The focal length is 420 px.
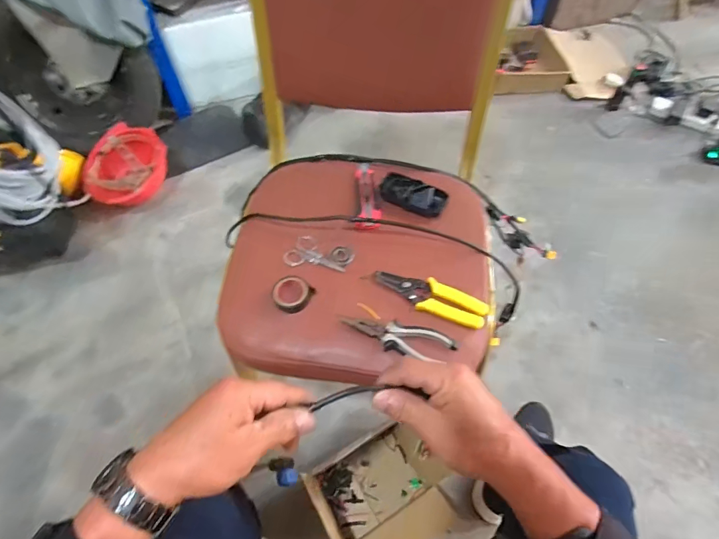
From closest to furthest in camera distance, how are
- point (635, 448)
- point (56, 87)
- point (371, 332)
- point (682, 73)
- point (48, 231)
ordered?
point (371, 332) → point (635, 448) → point (48, 231) → point (56, 87) → point (682, 73)

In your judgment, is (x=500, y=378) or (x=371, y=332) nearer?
(x=371, y=332)

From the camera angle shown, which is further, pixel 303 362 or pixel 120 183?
pixel 120 183

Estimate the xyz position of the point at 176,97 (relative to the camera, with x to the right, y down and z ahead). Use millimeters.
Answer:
(-601, -565, 1373)

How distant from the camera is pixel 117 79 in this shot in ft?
4.013

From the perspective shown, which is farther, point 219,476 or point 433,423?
point 433,423

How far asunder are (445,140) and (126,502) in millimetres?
1301

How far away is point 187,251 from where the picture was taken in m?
1.125

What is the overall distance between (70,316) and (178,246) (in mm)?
302

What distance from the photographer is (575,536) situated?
0.924ft

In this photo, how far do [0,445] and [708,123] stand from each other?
6.810ft

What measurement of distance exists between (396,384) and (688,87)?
67.72 inches

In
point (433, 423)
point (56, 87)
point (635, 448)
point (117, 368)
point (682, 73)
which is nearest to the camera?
point (433, 423)

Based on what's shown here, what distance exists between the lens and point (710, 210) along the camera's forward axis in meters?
1.260

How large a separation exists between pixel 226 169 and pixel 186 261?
34.9 centimetres

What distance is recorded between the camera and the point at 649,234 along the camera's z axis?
1048 millimetres

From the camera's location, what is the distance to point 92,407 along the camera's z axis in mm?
913

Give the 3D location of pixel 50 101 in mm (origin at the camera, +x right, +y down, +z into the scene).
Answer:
(-905, -490, 1220)

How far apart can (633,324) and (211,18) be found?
4.822 ft

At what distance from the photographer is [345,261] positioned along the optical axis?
1.995 ft

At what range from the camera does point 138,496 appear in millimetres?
278

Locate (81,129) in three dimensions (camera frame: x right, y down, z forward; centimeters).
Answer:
(-85.8, -43.4, 128.9)

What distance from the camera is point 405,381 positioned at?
1.179ft
